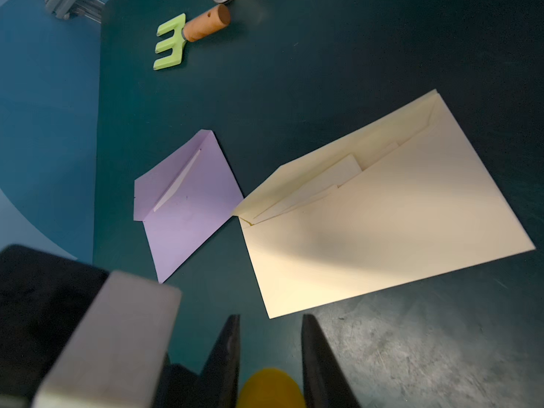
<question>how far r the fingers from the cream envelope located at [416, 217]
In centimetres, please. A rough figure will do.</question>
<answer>~15 centimetres</answer>
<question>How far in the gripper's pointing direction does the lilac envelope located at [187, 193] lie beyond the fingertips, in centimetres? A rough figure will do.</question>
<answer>~26 centimetres</answer>
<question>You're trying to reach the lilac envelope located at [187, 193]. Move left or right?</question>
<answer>left</answer>
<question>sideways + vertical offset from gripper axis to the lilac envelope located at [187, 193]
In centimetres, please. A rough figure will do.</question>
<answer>12 centimetres left / 8 centimetres down</answer>
